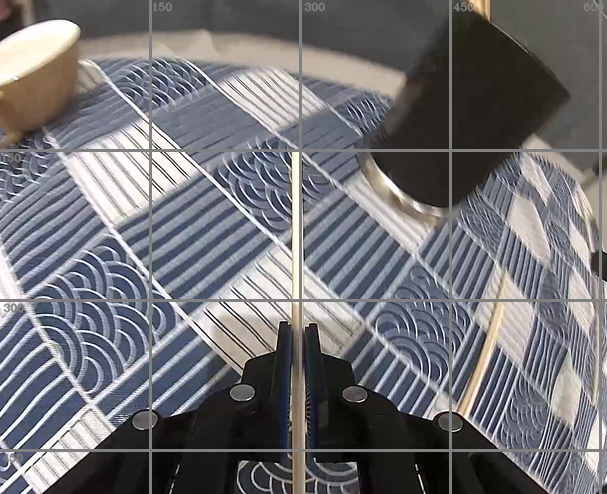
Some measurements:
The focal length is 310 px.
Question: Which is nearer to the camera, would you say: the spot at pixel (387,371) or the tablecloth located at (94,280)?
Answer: tablecloth located at (94,280)

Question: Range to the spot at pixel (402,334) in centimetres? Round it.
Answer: 20

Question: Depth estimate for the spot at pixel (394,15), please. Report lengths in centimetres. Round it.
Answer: 29

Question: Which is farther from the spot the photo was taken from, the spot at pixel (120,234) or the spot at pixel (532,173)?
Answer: spot at pixel (532,173)

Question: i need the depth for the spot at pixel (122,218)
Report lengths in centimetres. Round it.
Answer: 17

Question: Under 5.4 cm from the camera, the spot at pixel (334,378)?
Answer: No.

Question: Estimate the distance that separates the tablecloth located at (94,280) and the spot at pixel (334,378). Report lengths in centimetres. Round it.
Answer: 14

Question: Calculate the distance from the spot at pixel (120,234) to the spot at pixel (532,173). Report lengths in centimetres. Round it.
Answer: 54

